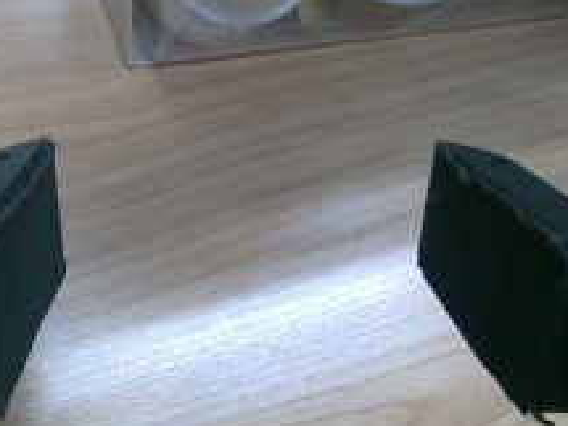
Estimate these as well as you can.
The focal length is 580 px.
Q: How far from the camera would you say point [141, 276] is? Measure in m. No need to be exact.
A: Approximately 0.17 m.
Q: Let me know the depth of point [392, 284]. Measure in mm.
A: 190 mm from the camera.
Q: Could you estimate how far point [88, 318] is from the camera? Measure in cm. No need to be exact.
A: 16 cm or so.
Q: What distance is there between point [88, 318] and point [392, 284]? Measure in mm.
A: Roughly 95 mm.
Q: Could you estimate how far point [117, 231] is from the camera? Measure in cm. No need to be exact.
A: I'd estimate 17 cm.
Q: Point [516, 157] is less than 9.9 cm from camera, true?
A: No.
